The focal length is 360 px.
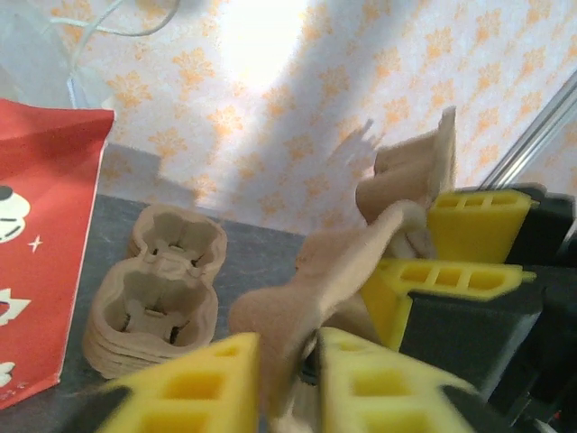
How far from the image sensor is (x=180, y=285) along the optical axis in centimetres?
36.2

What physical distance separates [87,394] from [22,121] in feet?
0.862

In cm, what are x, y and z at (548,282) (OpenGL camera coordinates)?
(8.4, -2.1, -11.2)

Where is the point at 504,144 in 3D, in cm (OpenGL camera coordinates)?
(48.6, 16.0, -77.6)

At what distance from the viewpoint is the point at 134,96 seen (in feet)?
1.647

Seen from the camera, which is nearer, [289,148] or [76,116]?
[76,116]

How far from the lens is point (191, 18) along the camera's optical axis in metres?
0.465

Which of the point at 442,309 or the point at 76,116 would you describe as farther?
the point at 76,116

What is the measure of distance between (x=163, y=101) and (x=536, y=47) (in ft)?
2.199

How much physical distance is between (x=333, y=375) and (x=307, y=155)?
0.599 m

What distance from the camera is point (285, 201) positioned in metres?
0.695

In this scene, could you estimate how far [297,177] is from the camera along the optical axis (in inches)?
26.38

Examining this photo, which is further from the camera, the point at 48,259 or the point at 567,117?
the point at 567,117

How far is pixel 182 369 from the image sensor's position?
0.071 m

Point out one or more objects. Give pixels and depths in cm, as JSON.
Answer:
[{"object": "red bag", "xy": [41, 253], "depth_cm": 21.0}]

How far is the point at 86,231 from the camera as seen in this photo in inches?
8.86

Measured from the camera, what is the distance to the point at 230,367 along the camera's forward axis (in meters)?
0.071

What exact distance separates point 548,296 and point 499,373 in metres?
0.029
